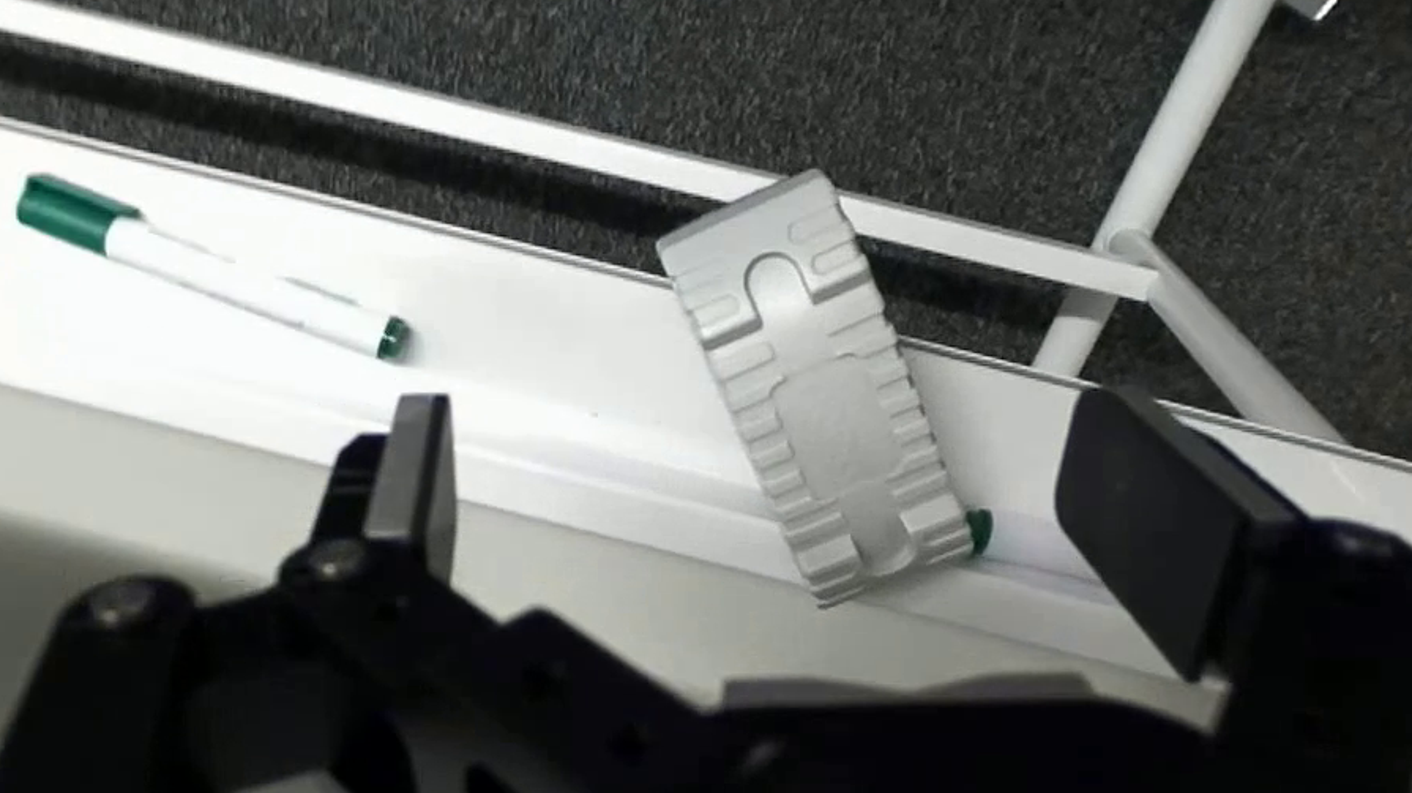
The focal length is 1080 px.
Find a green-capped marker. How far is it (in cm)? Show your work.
Pixel: (220, 282)
Endpoints: (22, 194), (408, 343)
Size in the image = √((408 - 22)² + (343 - 194)²) = 414 px
True size ≈ 13.6 cm
Depth = focal length · true size / size in the image = 1080 · 13.6 / 414 = 35.5 cm
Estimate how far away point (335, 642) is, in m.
0.110
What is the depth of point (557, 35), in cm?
98.7
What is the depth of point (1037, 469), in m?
0.354
